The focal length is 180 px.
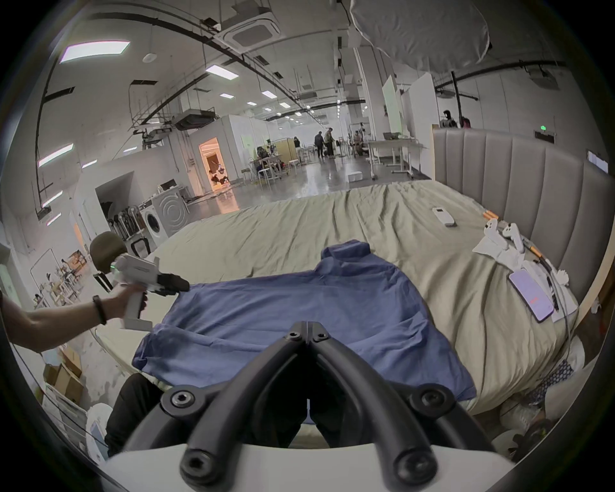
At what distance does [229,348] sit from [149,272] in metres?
0.305

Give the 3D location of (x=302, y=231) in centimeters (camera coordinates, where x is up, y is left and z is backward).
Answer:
(5.7, 2.0, -70.6)

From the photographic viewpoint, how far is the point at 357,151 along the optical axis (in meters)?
6.498

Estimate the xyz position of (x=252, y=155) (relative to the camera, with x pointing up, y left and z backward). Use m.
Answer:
(3.824, 2.338, -6.869)

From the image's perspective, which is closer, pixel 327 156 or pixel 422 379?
pixel 422 379

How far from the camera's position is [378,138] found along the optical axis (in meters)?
4.833

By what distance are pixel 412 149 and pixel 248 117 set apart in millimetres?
6895

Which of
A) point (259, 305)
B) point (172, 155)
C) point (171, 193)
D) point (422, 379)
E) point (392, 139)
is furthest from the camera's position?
point (172, 155)

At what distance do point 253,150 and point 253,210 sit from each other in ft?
23.744

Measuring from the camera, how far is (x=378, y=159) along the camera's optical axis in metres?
4.606

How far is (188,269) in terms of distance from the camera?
0.637m

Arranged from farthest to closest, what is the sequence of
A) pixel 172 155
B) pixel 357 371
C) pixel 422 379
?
pixel 172 155
pixel 422 379
pixel 357 371

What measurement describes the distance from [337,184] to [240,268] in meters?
3.235

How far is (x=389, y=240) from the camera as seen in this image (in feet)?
1.718

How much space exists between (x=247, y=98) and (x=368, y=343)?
28.954ft

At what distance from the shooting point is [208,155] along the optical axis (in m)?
6.491

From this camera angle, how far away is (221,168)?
677.7 centimetres

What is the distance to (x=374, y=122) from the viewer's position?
462.1 centimetres

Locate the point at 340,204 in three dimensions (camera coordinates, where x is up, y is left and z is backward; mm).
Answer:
(206, -161, -876)

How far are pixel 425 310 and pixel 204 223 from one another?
1362mm

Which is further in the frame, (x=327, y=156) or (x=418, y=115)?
(x=327, y=156)

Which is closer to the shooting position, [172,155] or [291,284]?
[291,284]

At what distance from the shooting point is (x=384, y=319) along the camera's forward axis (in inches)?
11.95
